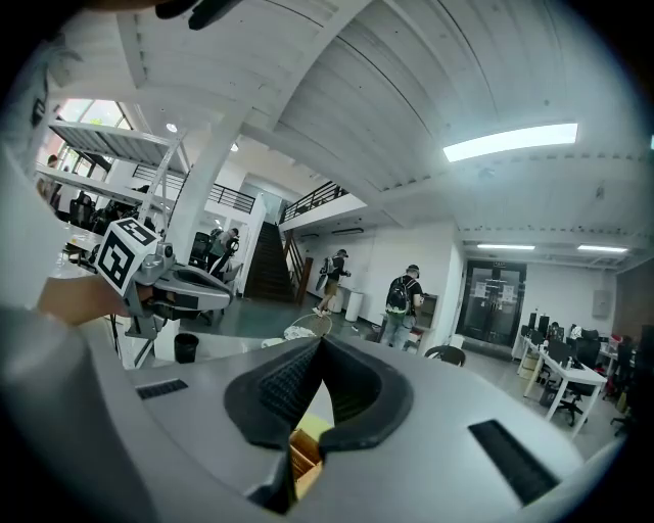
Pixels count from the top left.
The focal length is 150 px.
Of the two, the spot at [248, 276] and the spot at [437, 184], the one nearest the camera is the spot at [437, 184].
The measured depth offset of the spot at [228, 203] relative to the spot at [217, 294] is 5.85 m.
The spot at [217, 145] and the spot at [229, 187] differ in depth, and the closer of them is the spot at [217, 145].
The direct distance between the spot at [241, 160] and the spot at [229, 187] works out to 1.39 m.
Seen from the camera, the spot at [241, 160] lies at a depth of 5.87 m.
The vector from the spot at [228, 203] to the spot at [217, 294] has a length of 7.61 m.
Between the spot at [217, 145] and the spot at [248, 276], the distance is 2.68 m.
